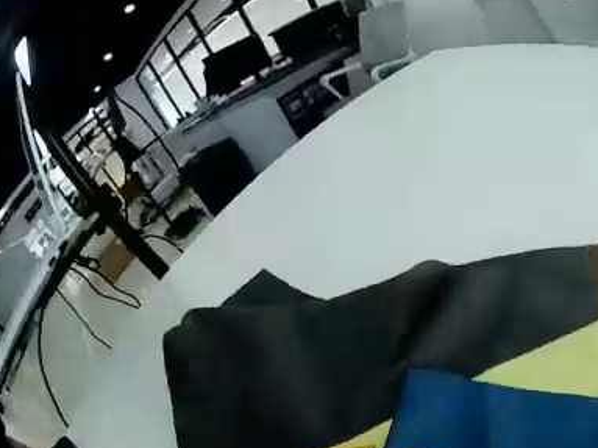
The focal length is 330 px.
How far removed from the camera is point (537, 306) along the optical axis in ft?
0.390

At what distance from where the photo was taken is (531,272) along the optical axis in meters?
0.134

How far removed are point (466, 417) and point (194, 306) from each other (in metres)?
0.249

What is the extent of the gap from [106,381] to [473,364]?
1.214 feet

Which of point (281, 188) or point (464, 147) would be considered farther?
point (281, 188)

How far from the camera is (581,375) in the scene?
84 millimetres

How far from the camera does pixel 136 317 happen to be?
0.354 metres

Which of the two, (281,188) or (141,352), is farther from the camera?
(281,188)

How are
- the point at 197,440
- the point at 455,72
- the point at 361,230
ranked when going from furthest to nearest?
the point at 455,72
the point at 361,230
the point at 197,440

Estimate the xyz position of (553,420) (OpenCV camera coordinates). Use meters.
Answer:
(0.092, 0.070, 0.078)

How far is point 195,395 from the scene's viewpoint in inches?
7.11

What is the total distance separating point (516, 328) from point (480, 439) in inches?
2.15

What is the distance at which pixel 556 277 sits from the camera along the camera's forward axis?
124 mm

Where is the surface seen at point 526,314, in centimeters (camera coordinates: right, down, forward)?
(10.3, 3.8, 11.9)

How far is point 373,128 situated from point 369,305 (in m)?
0.262

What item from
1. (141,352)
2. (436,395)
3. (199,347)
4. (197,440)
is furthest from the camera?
(141,352)

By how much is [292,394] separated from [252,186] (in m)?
0.311

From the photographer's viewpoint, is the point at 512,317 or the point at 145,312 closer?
the point at 512,317

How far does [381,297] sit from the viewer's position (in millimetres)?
169

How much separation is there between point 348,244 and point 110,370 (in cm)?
30.8

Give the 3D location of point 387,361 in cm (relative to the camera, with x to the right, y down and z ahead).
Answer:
(4.1, 6.5, 14.1)

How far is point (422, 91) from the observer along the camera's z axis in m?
0.411

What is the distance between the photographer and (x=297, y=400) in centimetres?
14.9
